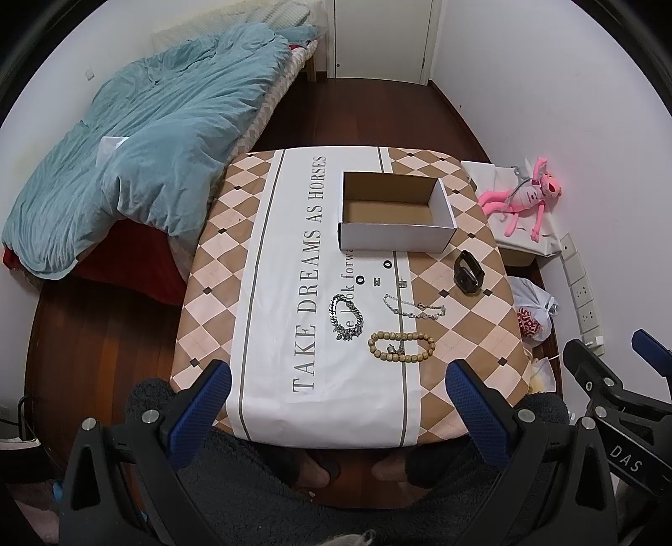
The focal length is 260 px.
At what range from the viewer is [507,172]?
0.85 m

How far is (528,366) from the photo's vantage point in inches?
12.97

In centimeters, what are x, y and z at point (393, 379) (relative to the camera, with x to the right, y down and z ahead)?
(7.6, 12.7, 32.9)

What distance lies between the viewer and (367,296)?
38.4cm

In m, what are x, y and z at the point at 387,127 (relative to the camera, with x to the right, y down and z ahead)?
(0.309, -0.986, 1.364)

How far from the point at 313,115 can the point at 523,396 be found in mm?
1778

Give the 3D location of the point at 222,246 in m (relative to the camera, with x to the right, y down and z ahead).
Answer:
(-0.204, -0.069, 0.424)

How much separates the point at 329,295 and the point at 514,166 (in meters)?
1.10

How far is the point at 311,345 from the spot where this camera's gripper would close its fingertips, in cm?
22.8

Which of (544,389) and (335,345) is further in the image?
(544,389)

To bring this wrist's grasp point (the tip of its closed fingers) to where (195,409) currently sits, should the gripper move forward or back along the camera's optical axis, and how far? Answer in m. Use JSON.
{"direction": "back", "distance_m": 0.054}

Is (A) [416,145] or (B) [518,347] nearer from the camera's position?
(B) [518,347]

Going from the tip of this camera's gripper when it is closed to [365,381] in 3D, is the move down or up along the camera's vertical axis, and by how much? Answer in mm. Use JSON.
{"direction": "down", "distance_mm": 93}

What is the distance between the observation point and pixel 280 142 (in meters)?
1.28

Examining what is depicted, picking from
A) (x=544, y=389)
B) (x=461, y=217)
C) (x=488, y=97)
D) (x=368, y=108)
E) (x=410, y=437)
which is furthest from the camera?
(x=368, y=108)

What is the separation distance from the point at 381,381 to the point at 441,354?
0.10 meters

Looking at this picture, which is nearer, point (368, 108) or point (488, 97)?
point (488, 97)

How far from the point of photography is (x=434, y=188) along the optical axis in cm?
41.9

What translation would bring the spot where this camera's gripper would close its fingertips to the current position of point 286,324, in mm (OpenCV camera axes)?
(-73, 22, 233)

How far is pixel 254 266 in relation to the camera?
0.41 m

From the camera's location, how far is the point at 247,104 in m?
0.56

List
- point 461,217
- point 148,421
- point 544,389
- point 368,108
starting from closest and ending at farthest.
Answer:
point 148,421, point 461,217, point 544,389, point 368,108

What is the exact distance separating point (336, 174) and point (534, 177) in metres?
0.78

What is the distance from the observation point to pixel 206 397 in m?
0.09

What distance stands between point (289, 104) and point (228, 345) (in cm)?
183.6

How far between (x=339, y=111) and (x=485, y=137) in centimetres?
95.6

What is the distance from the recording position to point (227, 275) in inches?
15.70
